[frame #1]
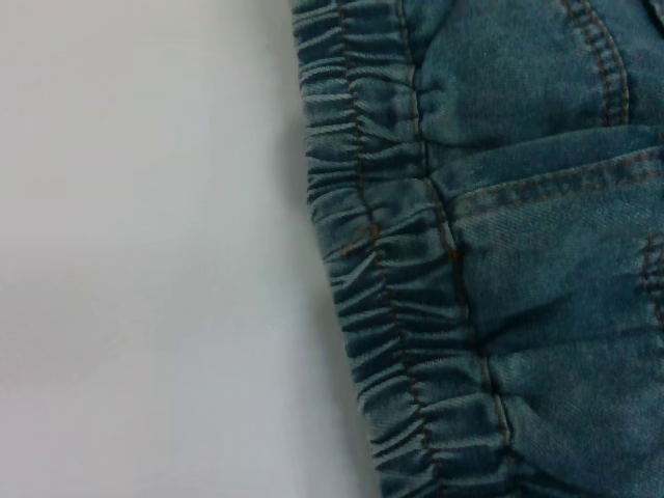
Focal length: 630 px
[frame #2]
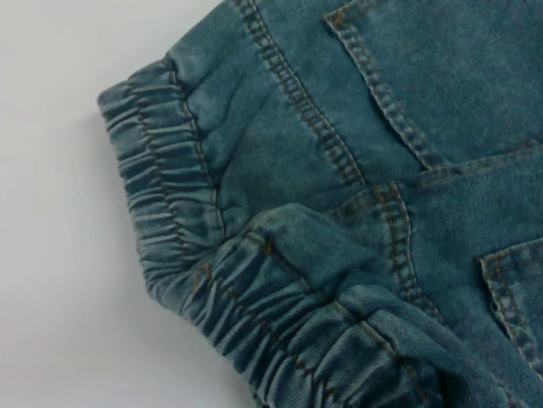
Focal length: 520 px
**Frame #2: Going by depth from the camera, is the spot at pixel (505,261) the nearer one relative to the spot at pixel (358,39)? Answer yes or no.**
yes

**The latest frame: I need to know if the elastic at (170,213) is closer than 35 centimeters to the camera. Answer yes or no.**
yes

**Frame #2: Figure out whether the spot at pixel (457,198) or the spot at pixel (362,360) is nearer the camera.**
The spot at pixel (362,360) is closest.

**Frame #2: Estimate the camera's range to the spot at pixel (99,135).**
It's about 28.5 centimeters away.

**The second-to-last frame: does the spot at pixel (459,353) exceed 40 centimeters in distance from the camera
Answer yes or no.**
no

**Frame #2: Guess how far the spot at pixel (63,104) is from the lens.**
I'd say 29.4 centimeters.

